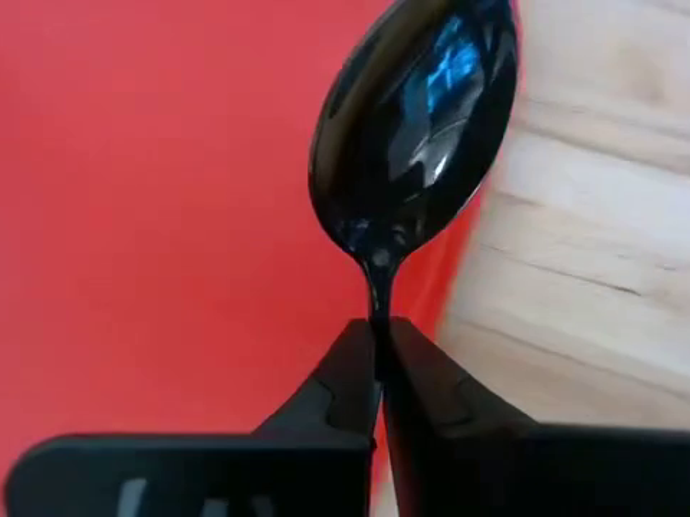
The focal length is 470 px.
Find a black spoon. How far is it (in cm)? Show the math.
Location: (417, 117)
Edge pixels: (330, 89), (481, 183)
Size in pixels = √((481 − 330)² + (183 − 89)²) = 178 px
True size ≈ 3.8 cm
Distance from the camera = focal length × true size / size in pixels = 470 × 3.8 / 178 = 10.0 cm
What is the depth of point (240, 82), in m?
0.19
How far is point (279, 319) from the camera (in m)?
0.20
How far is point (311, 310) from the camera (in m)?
0.19
